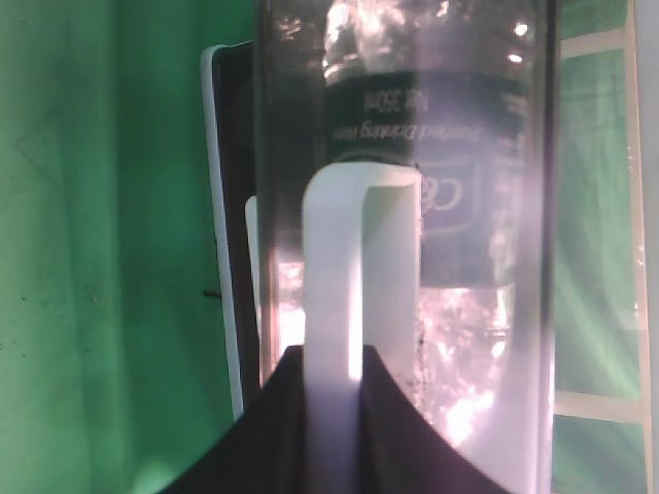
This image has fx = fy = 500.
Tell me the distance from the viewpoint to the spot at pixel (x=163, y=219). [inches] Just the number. 14.6
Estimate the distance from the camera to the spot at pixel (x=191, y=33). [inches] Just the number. 15.5
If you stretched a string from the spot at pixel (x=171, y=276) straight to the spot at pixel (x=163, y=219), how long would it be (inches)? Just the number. 1.7
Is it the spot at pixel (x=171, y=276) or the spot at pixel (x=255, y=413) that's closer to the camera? spot at pixel (x=255, y=413)
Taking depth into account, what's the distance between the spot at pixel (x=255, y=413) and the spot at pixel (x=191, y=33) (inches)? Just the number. 14.7
